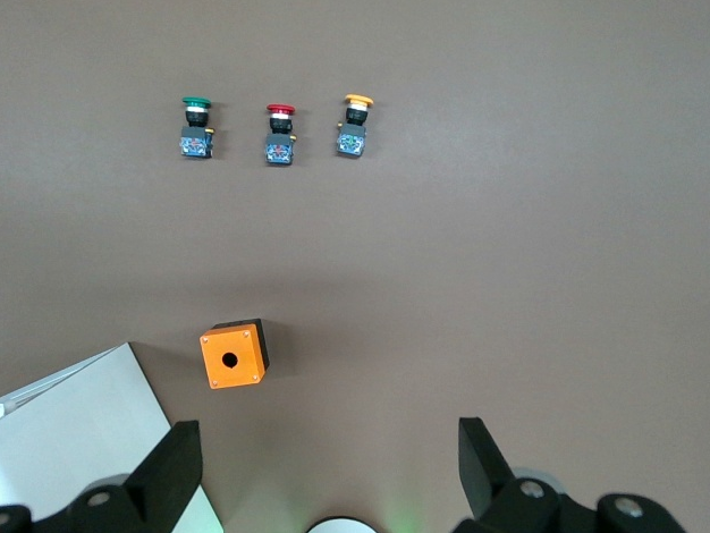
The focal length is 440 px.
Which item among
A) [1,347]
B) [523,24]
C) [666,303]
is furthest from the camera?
[1,347]

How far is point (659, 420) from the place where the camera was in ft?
2.21

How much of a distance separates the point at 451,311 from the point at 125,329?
50.3 cm

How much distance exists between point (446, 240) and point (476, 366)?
0.20m

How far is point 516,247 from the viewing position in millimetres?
640

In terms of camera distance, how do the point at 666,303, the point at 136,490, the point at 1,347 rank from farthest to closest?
1. the point at 1,347
2. the point at 666,303
3. the point at 136,490

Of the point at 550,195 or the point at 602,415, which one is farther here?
the point at 602,415

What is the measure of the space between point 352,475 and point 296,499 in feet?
0.33

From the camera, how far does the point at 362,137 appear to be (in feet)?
1.95

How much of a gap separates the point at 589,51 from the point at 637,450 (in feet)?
1.99

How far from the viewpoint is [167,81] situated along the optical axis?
2.038 ft

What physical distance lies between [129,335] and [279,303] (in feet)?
0.79

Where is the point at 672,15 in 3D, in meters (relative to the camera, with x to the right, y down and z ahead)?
(0.428, -0.339, 0.585)

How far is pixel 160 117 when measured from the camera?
2.064 feet

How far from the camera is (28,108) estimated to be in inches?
24.91

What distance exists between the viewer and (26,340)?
26.99 inches

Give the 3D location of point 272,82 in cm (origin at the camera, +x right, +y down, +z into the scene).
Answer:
(-11.6, -26.0, 61.7)

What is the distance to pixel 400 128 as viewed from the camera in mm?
620

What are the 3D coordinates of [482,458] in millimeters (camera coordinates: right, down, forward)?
(36, 54, 122)

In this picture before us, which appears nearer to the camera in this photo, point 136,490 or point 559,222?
point 136,490

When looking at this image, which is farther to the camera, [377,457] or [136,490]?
[377,457]

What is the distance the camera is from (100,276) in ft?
2.19

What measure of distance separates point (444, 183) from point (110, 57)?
50.6cm
